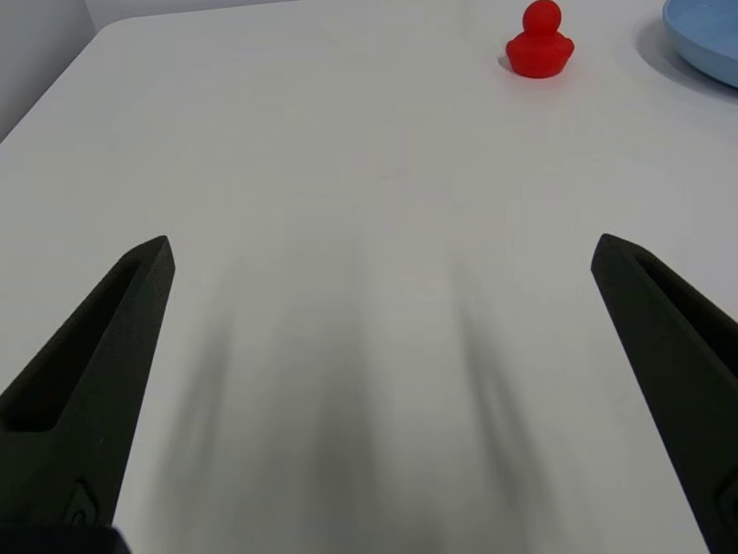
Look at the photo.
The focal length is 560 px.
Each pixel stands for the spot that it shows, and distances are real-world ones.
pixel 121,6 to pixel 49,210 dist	36.1 cm.
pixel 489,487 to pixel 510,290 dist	9.3 cm.
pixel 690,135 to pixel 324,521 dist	29.7 cm.
